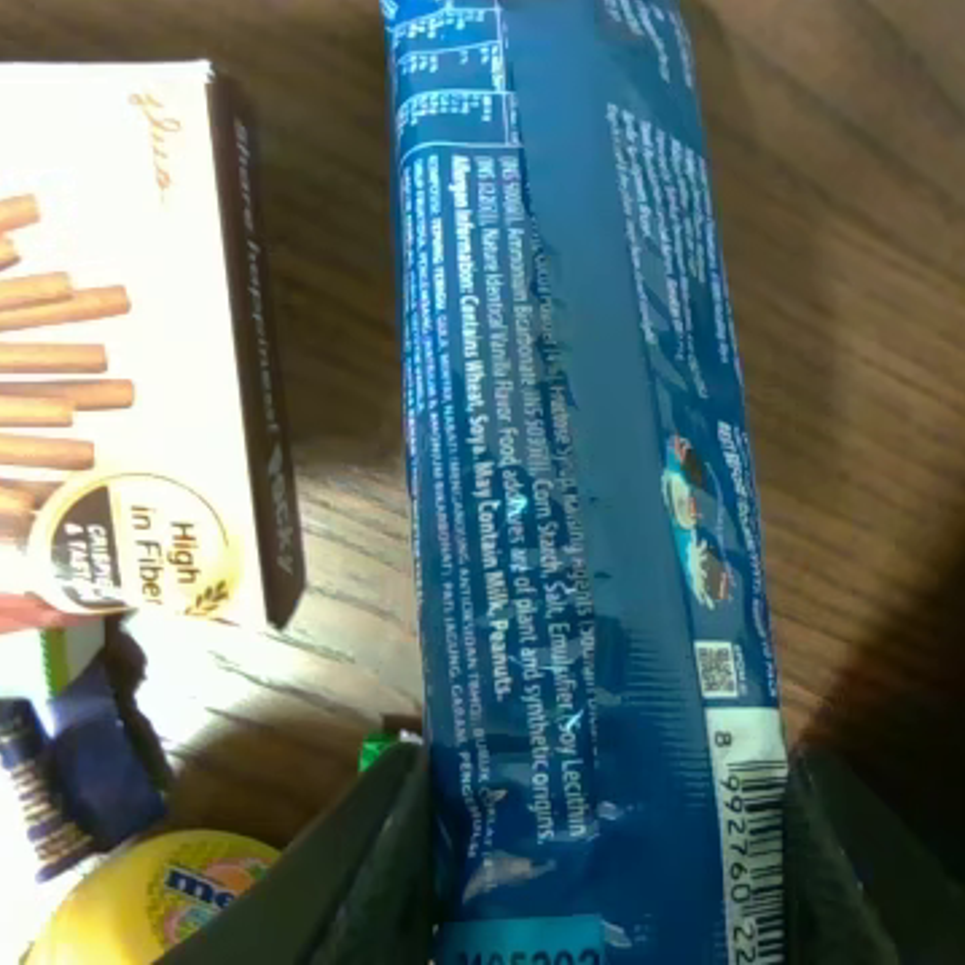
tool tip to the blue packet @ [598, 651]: 0.021 m.
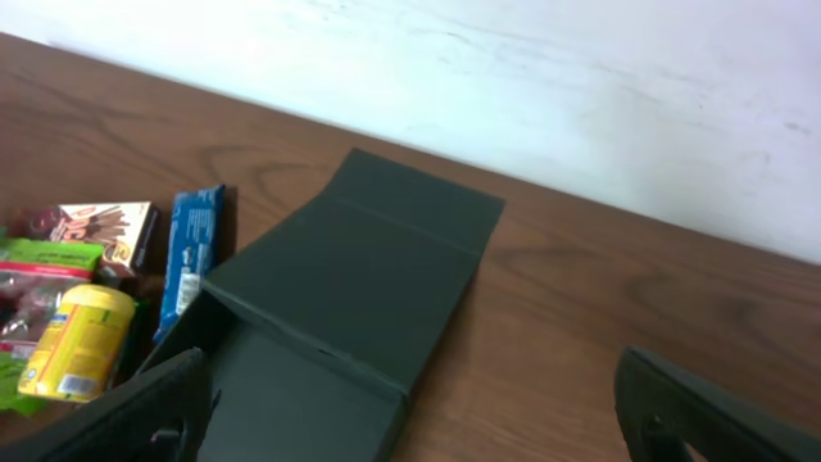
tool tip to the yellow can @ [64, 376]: 0.389 m.
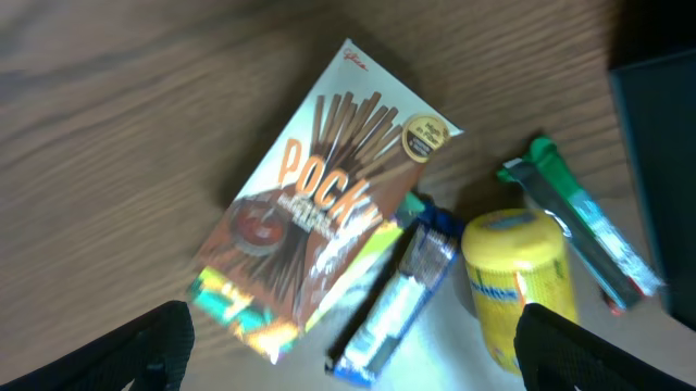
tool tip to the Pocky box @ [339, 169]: 0.100 m.
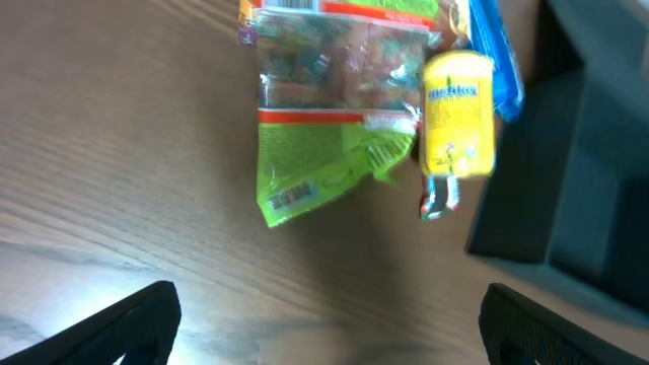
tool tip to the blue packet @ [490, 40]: 0.306 m.
